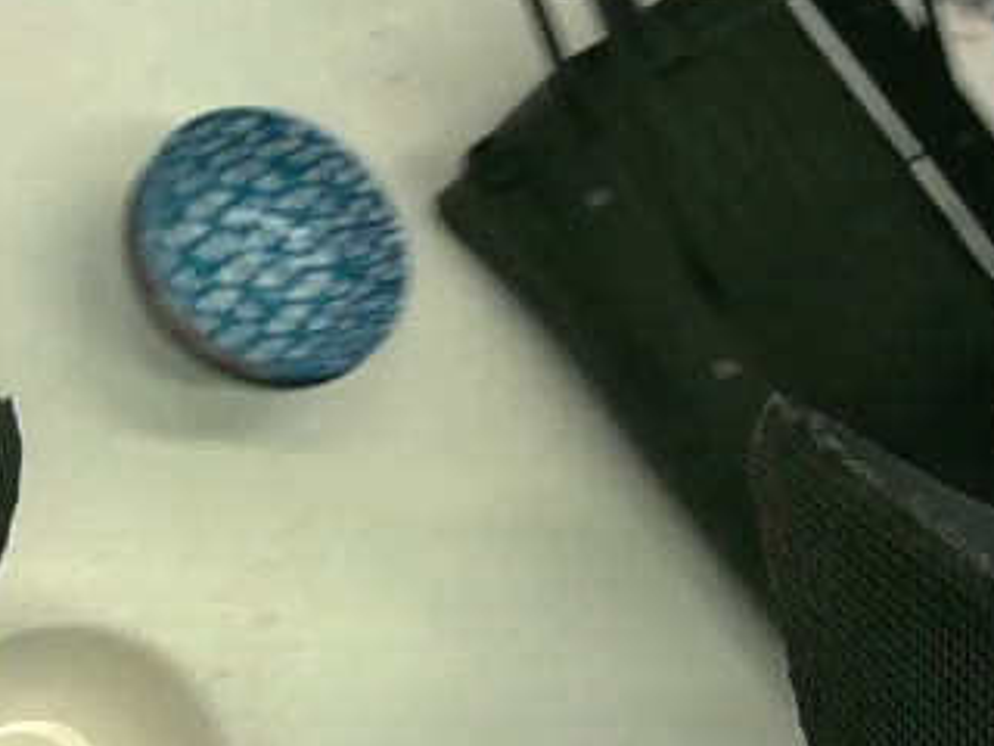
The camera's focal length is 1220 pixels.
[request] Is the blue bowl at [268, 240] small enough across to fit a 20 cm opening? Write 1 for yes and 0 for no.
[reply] 1
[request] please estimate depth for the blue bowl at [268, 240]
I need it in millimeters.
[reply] 531 mm.
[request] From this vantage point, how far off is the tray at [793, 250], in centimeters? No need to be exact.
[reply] 68 cm.
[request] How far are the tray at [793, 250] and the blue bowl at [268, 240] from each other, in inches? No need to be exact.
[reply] 12 in.
